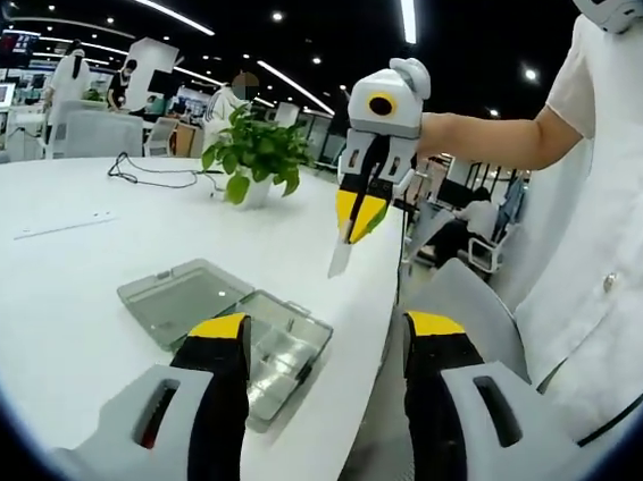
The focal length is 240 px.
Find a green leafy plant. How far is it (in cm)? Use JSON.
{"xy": [259, 150], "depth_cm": 66.2}
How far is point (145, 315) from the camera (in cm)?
19.4
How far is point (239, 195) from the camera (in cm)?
67.0
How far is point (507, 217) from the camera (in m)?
2.075
